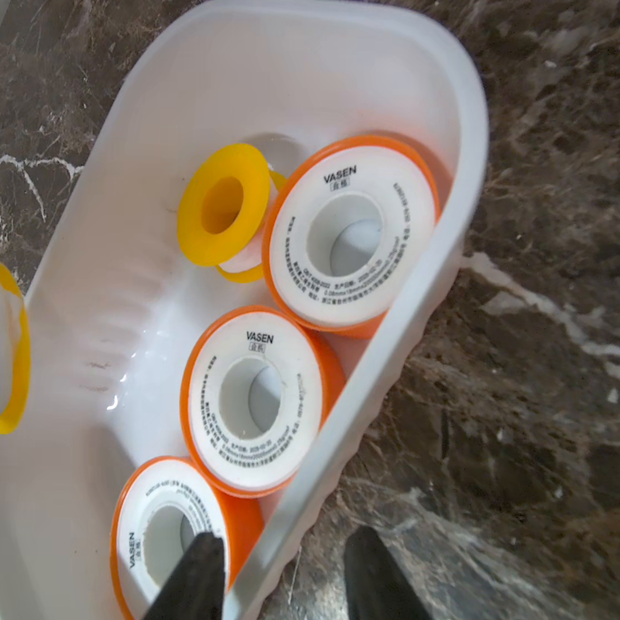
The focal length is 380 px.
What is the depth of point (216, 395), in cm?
16.4
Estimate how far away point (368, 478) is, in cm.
15.1
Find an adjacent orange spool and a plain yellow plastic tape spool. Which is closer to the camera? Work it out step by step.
Adjacent orange spool: at (287, 348), depth ≈ 15.0 cm
Plain yellow plastic tape spool: at (227, 194), depth ≈ 18.9 cm
Depths: 15.0 < 18.9
Answer: adjacent orange spool
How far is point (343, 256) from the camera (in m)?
0.160
